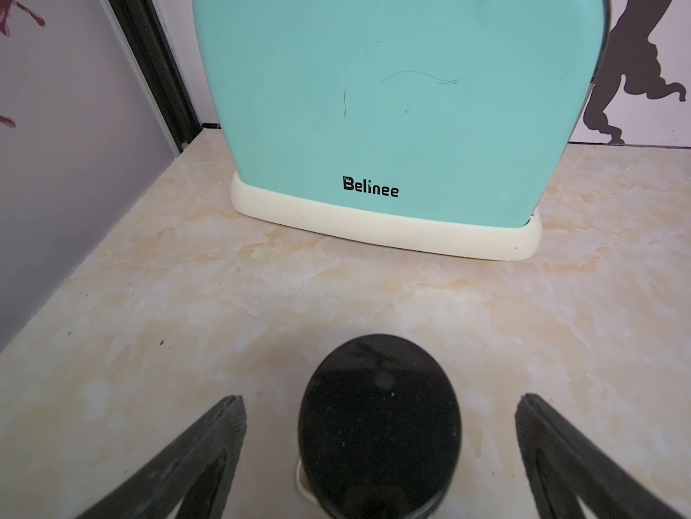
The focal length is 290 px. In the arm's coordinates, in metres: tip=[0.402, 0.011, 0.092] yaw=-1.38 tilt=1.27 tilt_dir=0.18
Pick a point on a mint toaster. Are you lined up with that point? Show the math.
Mint toaster: pixel (385, 112)
Going straight down, the gripper lands at: (377, 412)
Offset right in the image: about 0.005 m
Offset up in the image: about 0.146 m
Image right, in the arm's axes = (cos(yaw), sin(yaw)) = (cos(-1.38), sin(-1.38)) = (0.190, -0.982)
Image up, in the arm's axes = (-sin(yaw), cos(yaw)) = (0.982, 0.190)
Move = offset right * image right + offset up * image up = 0.005 * (0.190, -0.982) + 0.146 * (0.982, 0.190) = (0.144, 0.023) m
Goal = tip + move = (0.402, 0.011) + (0.144, 0.023) = (0.546, 0.034) m
Distance to move = sqrt(0.144^2 + 0.023^2) = 0.146 m
Lined up (within 0.02 m)? 0.146 >= 0.02, so no
